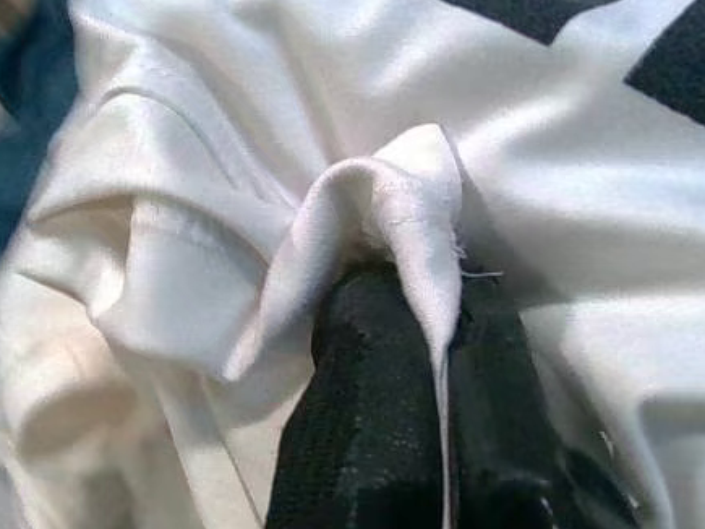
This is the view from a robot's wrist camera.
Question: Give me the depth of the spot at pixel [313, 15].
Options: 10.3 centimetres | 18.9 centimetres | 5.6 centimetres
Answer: 10.3 centimetres

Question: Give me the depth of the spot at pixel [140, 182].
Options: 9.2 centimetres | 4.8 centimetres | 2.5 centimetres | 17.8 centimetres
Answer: 9.2 centimetres

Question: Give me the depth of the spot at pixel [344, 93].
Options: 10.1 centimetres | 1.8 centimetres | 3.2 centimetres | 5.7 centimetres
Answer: 10.1 centimetres

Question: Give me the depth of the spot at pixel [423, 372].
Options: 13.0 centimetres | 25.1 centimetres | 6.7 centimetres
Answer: 6.7 centimetres

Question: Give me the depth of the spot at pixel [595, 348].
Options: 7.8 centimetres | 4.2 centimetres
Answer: 7.8 centimetres

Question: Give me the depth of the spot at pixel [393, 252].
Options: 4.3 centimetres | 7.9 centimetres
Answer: 7.9 centimetres

